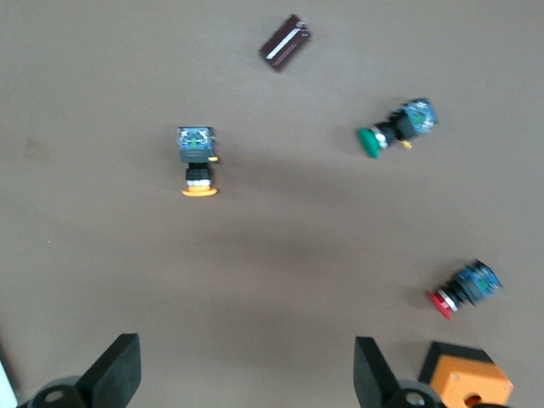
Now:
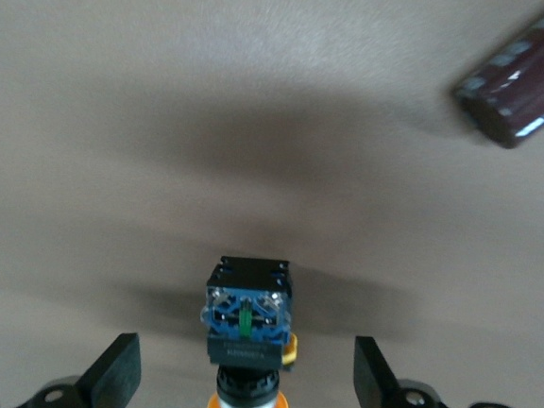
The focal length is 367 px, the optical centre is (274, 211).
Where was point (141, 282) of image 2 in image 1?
[152, 143]
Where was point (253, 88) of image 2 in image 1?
[191, 57]
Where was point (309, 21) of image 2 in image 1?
[208, 32]
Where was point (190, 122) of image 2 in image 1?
[169, 72]
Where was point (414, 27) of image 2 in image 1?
[244, 32]
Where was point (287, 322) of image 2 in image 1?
[209, 142]
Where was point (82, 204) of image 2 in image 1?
[127, 109]
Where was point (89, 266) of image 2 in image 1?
[130, 137]
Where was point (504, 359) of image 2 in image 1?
[306, 164]
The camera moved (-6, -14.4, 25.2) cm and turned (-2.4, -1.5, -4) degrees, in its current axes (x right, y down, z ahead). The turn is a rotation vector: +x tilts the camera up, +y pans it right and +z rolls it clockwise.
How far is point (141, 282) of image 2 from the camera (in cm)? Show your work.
Same point in image 1: (152, 143)
Lens distortion: small
Corrected for the turn = (152, 143) rotated by (2.4, 1.5, 4) degrees = (167, 120)
Disparity in y = 120 - 282 = -162 px
Pixels from centre = 120 - 211 = -91 px
Depth = (focal length · move down - pixels from centre · move ahead) / disparity = (367 · (-14.4) - (-91) · 25.2) / (-162) = (-5284.8 - (-2293.2)) / (-162) = -2991.6 / (-162) = 18.5 cm
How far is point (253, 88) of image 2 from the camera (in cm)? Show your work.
Same point in image 1: (191, 57)
Lens distortion: small
Corrected for the turn = (191, 57) rotated by (2.4, 1.5, 4) degrees = (211, 34)
Disparity in y = 34 - 88 = -54 px
Pixels from centre = 34 - 211 = -177 px
Depth = (focal length · move down - pixels from centre · move ahead) / disparity = (367 · (-14.4) - (-177) · 25.2) / (-54) = (-5284.8 - (-4460.4)) / (-54) = -824.4 / (-54) = 15.3 cm
